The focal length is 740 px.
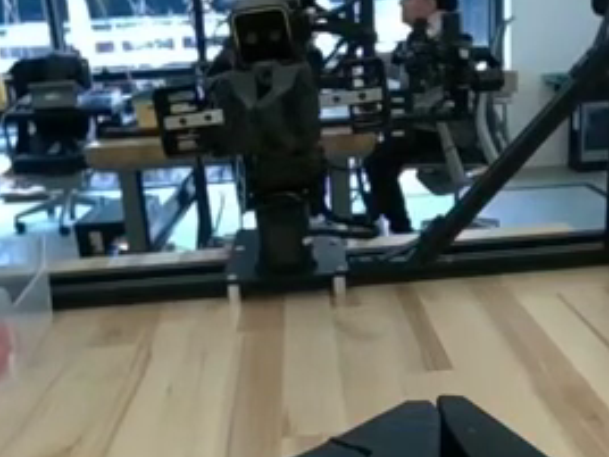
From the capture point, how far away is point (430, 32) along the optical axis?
9.272 ft

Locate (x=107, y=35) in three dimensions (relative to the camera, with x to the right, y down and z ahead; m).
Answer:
(-1.078, -1.058, 4.292)

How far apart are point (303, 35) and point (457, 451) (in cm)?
55.9

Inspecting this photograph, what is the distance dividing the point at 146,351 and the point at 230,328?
80 millimetres

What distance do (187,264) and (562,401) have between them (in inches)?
18.25

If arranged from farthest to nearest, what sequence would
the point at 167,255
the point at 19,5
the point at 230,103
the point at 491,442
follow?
the point at 19,5 → the point at 167,255 → the point at 230,103 → the point at 491,442

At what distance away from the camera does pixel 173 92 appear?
63.6 centimetres

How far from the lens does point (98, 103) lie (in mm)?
3804

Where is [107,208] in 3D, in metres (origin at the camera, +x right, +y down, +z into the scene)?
(-0.719, -0.069, 2.797)

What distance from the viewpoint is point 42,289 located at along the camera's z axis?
0.697 m

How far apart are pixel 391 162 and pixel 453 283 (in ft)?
8.027

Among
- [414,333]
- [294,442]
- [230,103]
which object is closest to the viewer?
[294,442]

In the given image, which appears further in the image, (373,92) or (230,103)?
(373,92)

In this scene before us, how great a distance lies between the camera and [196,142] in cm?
62.5

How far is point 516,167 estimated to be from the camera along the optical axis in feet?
2.471

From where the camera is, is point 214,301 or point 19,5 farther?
point 19,5

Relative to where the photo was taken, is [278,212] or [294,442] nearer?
[294,442]

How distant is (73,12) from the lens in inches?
168.16

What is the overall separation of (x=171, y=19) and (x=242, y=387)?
4001mm

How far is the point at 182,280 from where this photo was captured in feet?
2.547

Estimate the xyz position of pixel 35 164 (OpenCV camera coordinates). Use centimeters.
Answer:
(-131.5, -30.2, 377.2)

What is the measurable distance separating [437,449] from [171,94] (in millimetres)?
580

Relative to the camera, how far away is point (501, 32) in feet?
15.137
